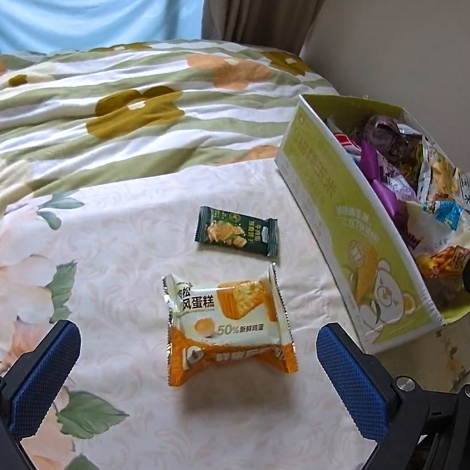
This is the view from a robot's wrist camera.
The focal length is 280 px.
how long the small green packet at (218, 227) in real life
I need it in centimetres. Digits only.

10.4

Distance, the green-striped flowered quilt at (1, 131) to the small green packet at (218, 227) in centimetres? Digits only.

79.6

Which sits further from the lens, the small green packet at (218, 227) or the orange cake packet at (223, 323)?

small green packet

